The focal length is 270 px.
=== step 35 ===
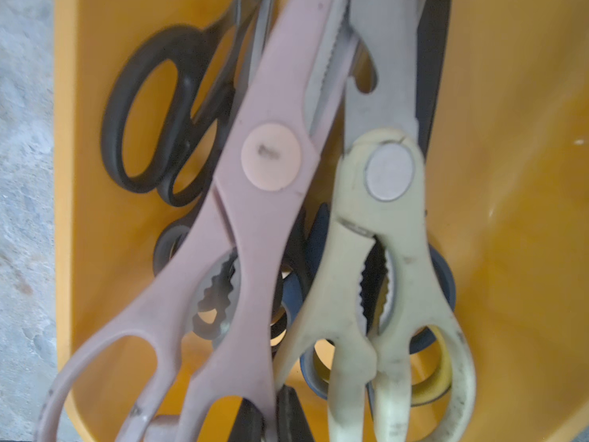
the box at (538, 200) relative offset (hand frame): right: 0.106 meters / up: 0.053 meters / forward: 0.040 meters
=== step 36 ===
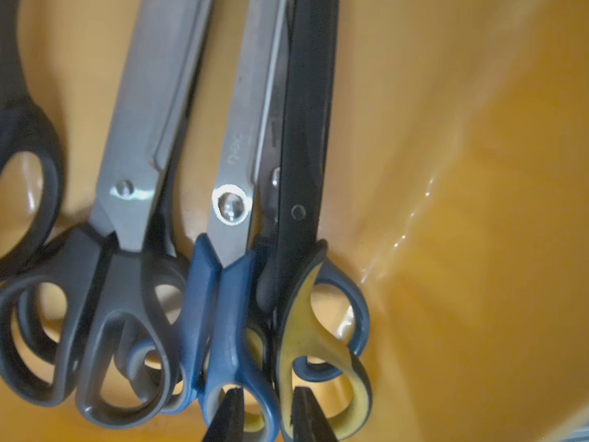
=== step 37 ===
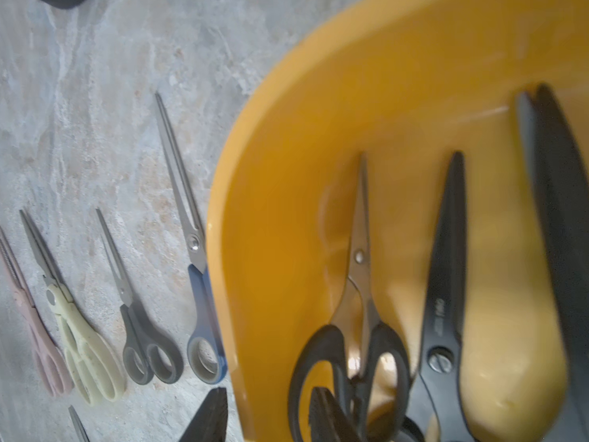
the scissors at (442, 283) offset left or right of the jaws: right: 0.069 meters
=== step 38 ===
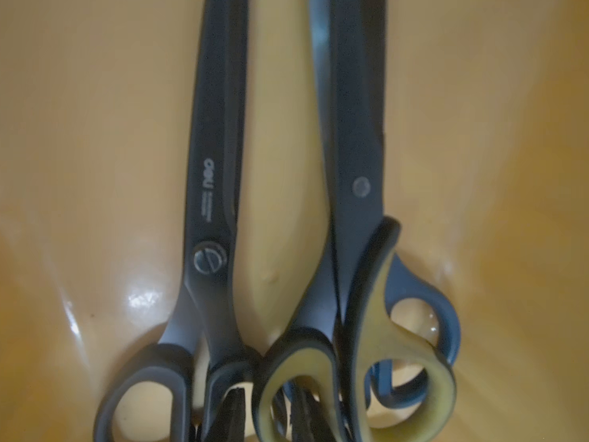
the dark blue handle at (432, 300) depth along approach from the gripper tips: 0.015 meters
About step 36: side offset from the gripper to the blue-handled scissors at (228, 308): left: 0.015 meters
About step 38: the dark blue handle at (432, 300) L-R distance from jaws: right: 0.057 meters
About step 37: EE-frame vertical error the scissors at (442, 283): up: 0.024 meters
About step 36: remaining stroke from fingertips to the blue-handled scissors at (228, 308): 0.006 meters
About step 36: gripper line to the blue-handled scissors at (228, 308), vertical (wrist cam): up: 0.030 meters
